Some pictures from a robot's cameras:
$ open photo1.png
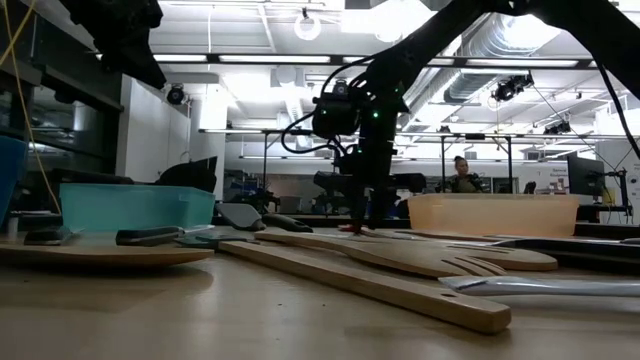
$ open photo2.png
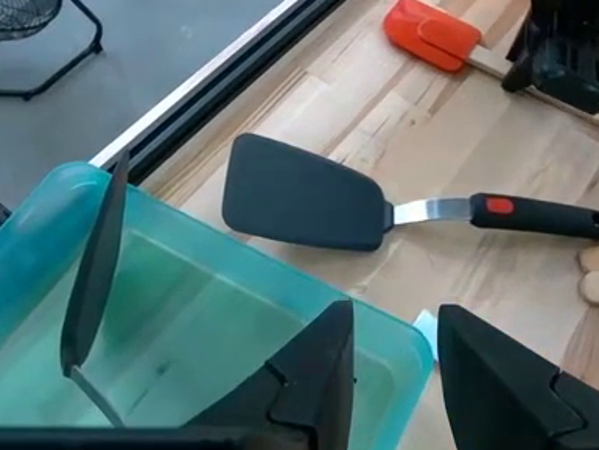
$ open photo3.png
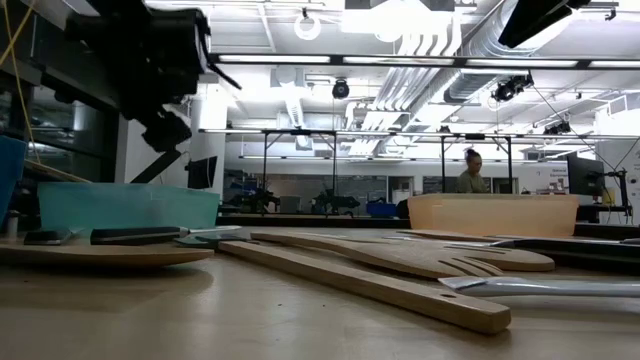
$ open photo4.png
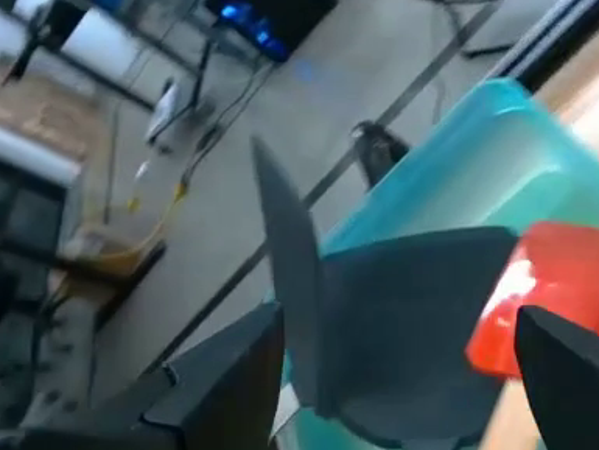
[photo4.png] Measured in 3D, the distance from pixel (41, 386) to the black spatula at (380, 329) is three hundred sixty-nine centimetres.
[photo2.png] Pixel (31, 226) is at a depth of thirty-two centimetres.
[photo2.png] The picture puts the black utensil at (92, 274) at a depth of twenty-six centimetres.
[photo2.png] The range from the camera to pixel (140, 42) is one hundred sixty-five centimetres.
